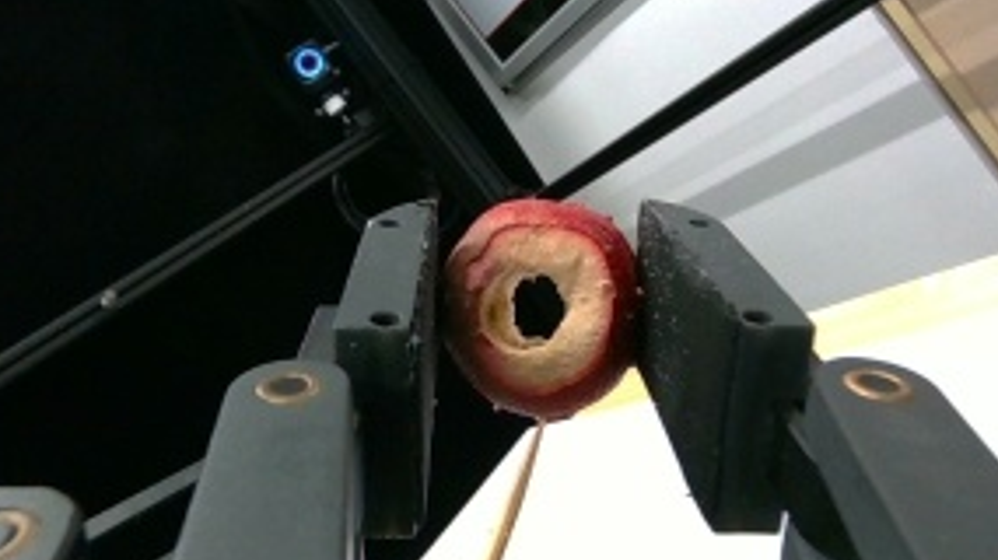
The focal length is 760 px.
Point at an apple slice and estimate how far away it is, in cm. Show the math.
Position in the image: (537, 271)
Opposite edges: (542, 201), (542, 418)
Size in the image = 418 - 201 = 217 px
Physical size ~ 3.1 cm
Distance from the camera = focal length * physical size / size in the image = 760 * 3.1 / 217 = 10.9 cm
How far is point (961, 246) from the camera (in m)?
1.415
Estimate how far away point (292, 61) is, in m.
1.630
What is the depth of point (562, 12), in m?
1.667
